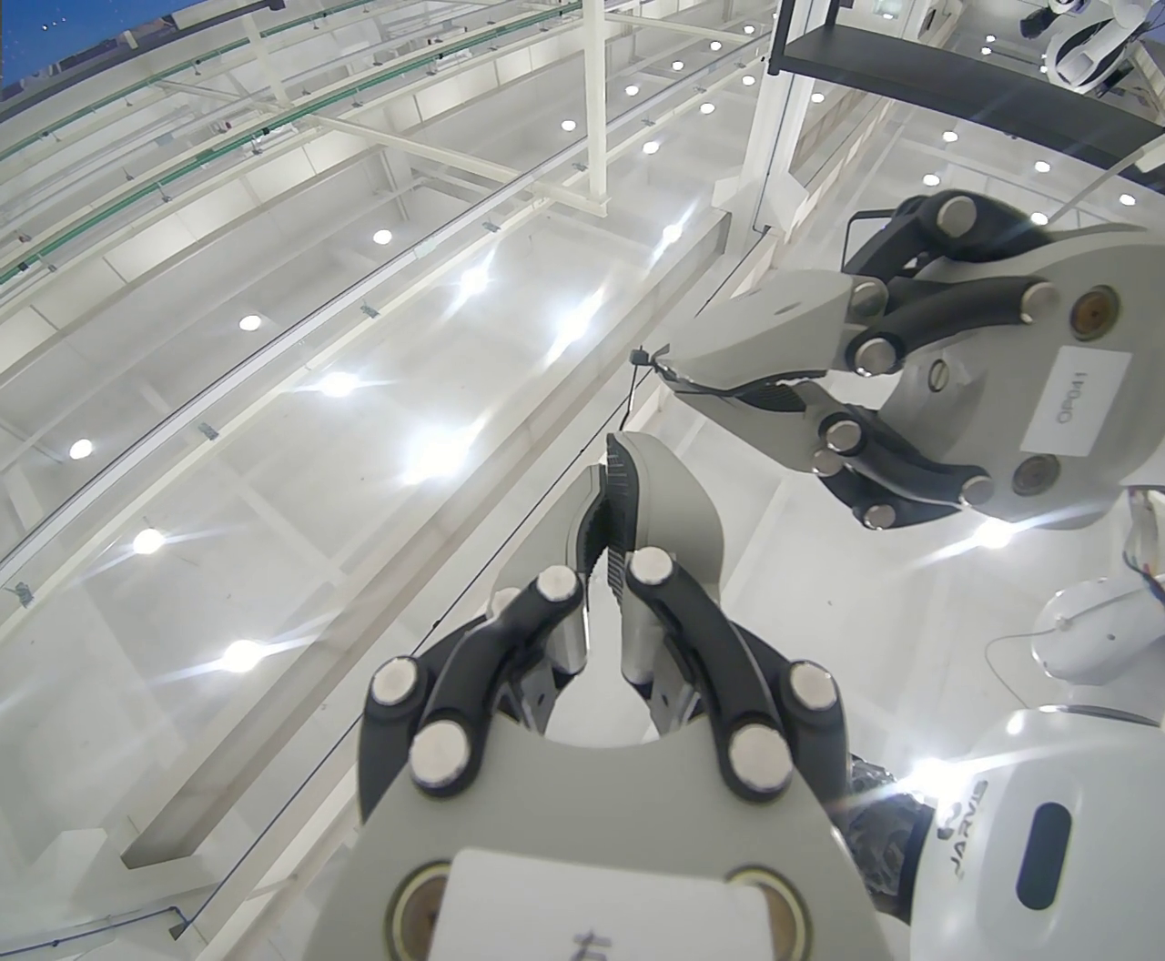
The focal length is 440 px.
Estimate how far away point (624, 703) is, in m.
3.258
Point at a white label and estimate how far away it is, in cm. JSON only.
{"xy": [1086, 379], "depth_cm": 9.7}
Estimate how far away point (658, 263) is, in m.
4.237
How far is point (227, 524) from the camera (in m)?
3.436
